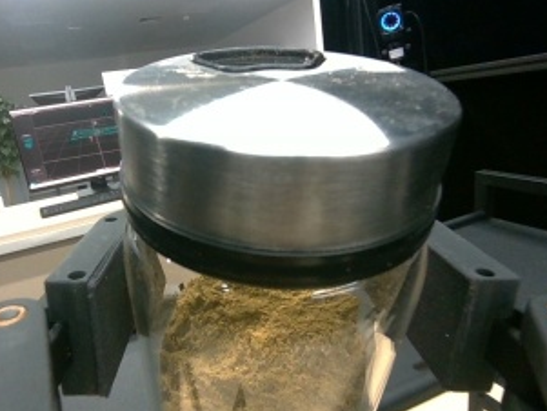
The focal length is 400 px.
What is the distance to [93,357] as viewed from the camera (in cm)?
7.0

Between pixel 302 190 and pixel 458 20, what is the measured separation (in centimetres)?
134.9

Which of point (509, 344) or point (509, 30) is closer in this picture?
point (509, 344)

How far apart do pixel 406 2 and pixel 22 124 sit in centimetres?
160.3

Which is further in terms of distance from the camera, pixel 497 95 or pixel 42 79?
pixel 42 79

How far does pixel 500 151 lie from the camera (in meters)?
1.18

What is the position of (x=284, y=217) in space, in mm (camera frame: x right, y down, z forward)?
(1, 2, 54)

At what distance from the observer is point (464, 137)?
1.26 m

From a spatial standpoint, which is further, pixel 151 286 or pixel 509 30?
pixel 509 30

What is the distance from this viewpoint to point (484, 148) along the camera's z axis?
1217 mm

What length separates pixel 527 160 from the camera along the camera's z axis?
113.2cm

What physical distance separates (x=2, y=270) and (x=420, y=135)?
1.56 m

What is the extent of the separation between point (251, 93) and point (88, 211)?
159.6 centimetres

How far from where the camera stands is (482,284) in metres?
0.07

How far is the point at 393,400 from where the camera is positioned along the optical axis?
0.31m

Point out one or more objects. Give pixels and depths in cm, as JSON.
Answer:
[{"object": "jar", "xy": [273, 284], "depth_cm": 5.8}, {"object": "lid", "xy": [282, 157], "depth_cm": 5.1}]

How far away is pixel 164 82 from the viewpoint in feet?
0.22

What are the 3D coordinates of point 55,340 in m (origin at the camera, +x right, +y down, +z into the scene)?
(-0.037, 0.023, 0.063)
